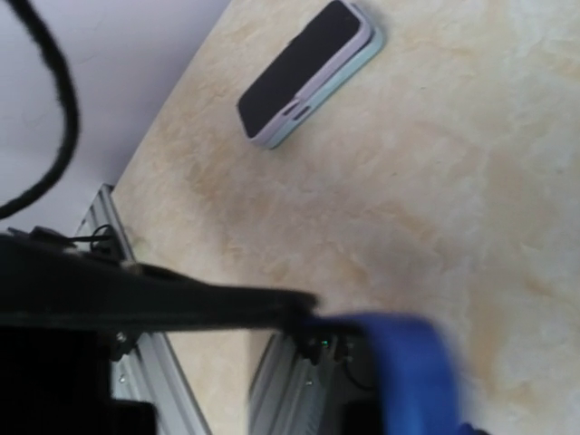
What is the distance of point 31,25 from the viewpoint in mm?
547

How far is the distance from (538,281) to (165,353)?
0.349 m

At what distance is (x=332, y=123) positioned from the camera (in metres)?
0.386

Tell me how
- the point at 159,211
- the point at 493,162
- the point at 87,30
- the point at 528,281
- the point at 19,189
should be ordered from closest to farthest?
the point at 528,281, the point at 493,162, the point at 159,211, the point at 87,30, the point at 19,189

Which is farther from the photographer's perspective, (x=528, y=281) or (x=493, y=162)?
(x=493, y=162)

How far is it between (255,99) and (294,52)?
0.190 feet

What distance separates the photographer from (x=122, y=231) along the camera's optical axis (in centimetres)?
60.4

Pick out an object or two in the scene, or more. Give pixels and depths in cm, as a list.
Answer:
- pale case [308, 72]: 38.9 cm

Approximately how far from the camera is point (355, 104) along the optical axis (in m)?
0.373

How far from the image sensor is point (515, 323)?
232mm

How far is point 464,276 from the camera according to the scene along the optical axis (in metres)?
0.262

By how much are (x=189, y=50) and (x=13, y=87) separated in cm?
26.3

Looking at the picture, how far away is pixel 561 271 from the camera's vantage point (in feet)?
0.733

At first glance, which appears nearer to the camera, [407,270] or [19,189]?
[407,270]

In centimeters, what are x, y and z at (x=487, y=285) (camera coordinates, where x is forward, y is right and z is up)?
(25.1, 11.5, -3.9)

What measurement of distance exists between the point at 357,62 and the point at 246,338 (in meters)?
0.247

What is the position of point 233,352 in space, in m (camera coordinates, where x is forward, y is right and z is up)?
(0.377, -0.044, -0.113)

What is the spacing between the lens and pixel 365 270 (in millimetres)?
314
